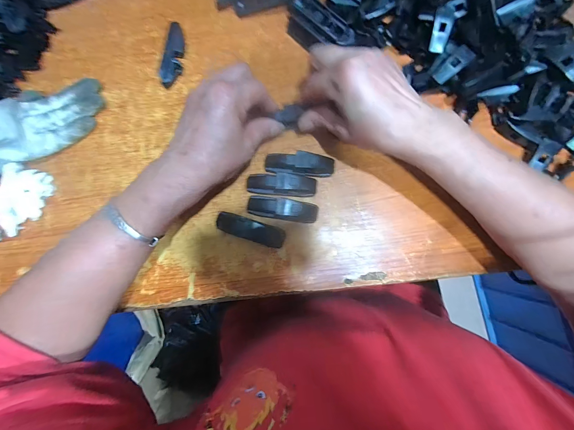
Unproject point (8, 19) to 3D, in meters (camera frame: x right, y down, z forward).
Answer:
(-0.325, -0.228, 0.307)

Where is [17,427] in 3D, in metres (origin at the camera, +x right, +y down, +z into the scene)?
(-0.160, 0.127, 0.157)

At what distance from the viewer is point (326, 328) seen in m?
0.256

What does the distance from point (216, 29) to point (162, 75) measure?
0.091 metres

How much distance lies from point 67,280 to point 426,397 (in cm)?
26.9

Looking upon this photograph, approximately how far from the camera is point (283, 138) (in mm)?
296

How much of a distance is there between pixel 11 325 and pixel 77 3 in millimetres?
373

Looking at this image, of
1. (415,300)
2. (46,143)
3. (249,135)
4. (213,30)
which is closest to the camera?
(249,135)

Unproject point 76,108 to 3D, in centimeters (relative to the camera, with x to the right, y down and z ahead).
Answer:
(-23.6, -11.9, 29.5)

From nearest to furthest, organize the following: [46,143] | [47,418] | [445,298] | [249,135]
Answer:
[47,418], [249,135], [46,143], [445,298]

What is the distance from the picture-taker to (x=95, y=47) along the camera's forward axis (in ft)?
1.043

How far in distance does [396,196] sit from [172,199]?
22.0cm

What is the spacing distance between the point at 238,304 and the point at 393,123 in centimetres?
34.2

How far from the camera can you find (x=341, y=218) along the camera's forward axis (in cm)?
28.1

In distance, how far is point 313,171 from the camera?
27.4 centimetres

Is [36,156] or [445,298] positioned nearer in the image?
[36,156]

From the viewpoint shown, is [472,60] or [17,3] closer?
[472,60]

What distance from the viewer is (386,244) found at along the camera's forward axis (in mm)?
275

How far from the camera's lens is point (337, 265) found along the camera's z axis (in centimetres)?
27.7

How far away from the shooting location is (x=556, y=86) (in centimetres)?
26.4

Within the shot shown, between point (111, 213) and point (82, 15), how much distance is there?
11.50 inches

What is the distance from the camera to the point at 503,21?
0.253m
